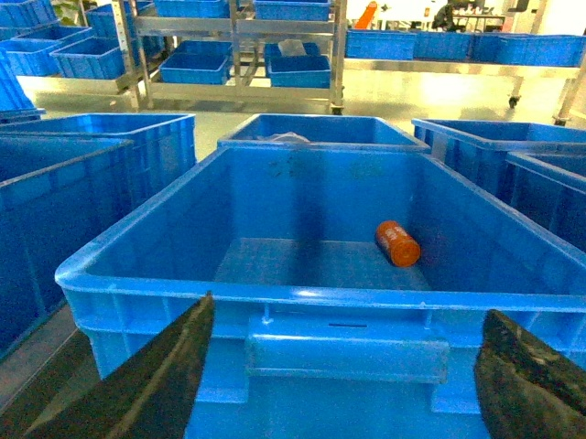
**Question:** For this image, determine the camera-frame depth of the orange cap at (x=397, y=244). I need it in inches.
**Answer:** I'd estimate 21.3 in.

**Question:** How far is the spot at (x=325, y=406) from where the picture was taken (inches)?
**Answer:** It's about 8.7 in away.

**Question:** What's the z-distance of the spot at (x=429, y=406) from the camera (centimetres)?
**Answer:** Looks like 21.7 cm.

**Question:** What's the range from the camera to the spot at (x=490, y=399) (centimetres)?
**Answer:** That's 9.0 cm.

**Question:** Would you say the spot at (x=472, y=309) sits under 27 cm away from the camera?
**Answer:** Yep

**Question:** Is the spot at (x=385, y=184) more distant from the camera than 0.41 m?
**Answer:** Yep

